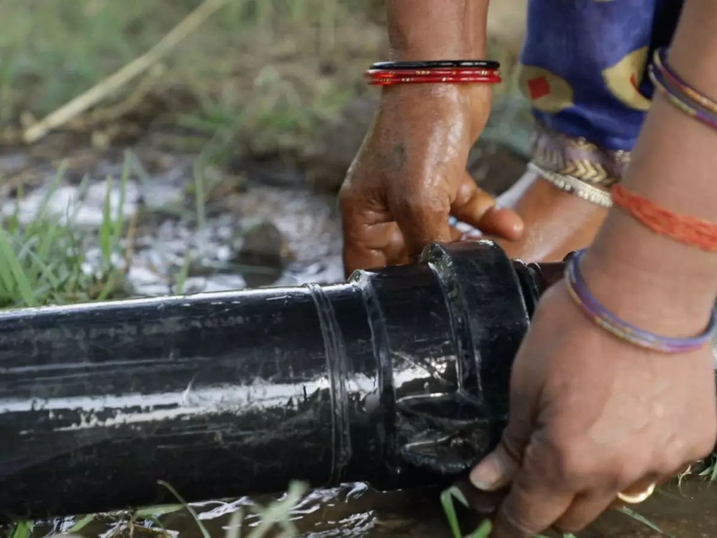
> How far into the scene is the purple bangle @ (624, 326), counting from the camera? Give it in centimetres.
51.2 centimetres
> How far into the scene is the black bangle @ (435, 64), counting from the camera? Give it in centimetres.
68.1 centimetres
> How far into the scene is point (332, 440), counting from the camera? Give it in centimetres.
55.9 centimetres
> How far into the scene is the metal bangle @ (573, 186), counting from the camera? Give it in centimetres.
78.5 centimetres
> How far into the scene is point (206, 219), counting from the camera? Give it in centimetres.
95.0 centimetres
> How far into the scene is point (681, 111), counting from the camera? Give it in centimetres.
51.0 centimetres
